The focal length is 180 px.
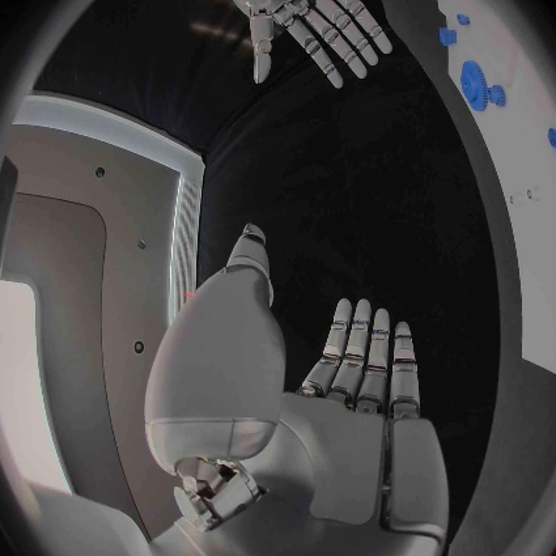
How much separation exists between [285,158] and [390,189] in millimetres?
523

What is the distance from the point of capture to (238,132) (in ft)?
3.812

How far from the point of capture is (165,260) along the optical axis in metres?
1.213

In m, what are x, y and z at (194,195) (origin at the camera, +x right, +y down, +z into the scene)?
(-0.728, -0.576, 1.397)

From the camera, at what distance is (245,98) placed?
3.650 ft

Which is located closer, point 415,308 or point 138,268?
point 415,308

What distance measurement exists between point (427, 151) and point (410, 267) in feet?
1.091

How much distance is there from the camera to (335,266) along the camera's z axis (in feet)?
1.974

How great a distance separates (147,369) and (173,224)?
2.959 feet

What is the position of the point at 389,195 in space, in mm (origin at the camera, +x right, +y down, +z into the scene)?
(359, -224, 489)

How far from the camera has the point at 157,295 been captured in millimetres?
1144

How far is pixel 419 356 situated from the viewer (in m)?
0.387

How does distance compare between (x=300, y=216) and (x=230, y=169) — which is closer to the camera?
(x=300, y=216)

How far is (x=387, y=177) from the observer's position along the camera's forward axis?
0.493 m

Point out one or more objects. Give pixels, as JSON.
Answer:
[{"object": "disc", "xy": [475, 83]}]

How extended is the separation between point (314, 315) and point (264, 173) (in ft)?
2.168

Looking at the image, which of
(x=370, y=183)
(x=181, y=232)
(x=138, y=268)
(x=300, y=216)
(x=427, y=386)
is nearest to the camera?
(x=427, y=386)

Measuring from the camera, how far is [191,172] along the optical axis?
4.548 ft
